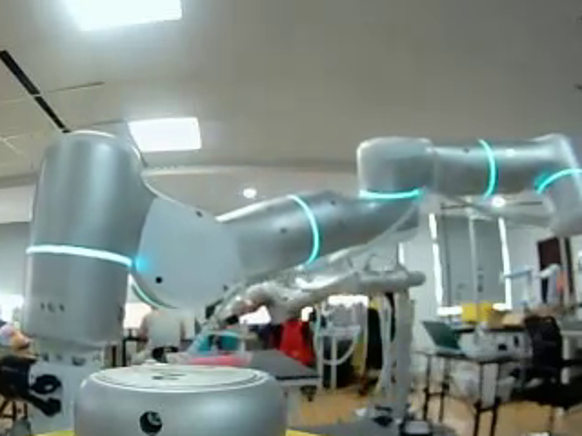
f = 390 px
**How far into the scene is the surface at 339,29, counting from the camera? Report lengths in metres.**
2.257

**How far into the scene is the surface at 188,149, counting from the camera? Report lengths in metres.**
3.753

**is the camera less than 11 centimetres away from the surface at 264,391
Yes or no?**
yes

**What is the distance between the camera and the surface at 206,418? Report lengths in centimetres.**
6.7

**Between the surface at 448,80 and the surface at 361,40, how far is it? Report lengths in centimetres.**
90.1

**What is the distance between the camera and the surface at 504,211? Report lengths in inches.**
189.5

